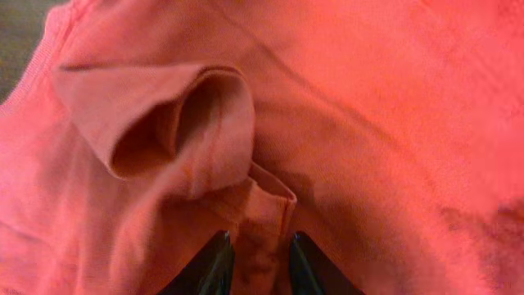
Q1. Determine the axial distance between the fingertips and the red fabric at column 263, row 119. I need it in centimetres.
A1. 3.6

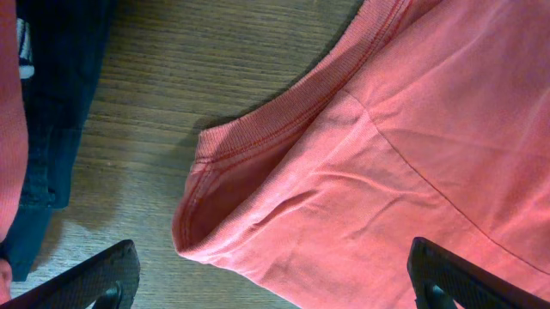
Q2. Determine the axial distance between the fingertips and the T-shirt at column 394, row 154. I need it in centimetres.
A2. 7.8

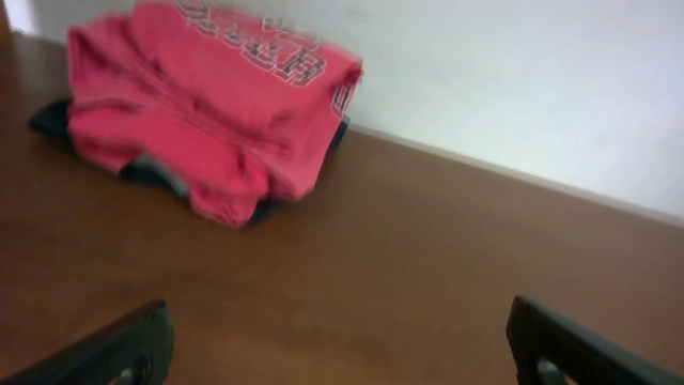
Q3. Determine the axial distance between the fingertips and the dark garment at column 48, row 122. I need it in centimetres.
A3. 27.4

